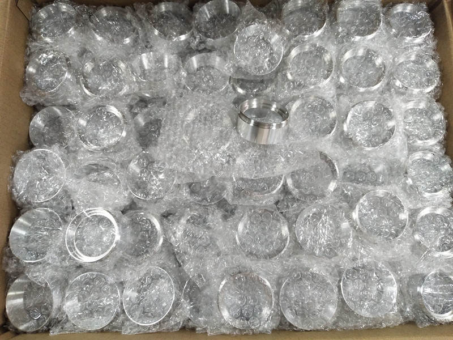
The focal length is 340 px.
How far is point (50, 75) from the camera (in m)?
0.424
